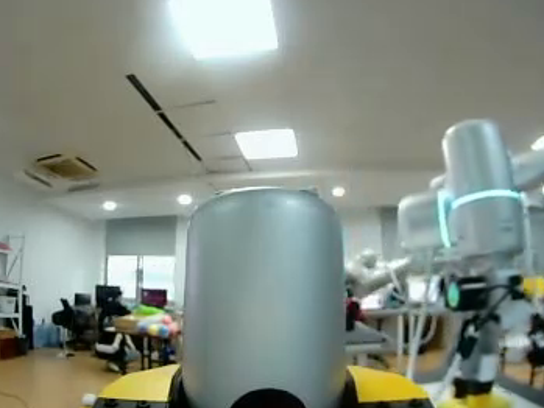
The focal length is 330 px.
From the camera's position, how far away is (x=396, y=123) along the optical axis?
3.114 m

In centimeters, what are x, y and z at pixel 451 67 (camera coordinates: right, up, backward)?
(143.2, 112.3, -221.9)

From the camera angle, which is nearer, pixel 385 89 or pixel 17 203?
pixel 385 89

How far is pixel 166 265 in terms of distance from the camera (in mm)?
5208

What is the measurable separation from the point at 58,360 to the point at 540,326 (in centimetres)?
503.1

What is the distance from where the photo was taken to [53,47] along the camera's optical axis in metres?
1.797

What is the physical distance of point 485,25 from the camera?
1709 mm

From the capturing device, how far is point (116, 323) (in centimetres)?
206.7

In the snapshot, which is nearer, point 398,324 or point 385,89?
point 385,89

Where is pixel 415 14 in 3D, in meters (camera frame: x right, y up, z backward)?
(0.934, 1.264, -1.769)

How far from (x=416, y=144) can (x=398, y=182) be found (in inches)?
41.99

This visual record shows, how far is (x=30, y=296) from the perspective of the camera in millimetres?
3920

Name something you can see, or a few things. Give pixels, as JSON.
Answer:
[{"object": "silver inspection probe", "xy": [264, 295]}]

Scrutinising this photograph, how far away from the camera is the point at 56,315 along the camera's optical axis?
3.914m

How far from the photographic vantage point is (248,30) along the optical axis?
74.81 inches

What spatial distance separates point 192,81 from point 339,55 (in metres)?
1.152

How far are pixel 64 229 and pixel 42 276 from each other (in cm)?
91.7

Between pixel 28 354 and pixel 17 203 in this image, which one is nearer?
pixel 28 354
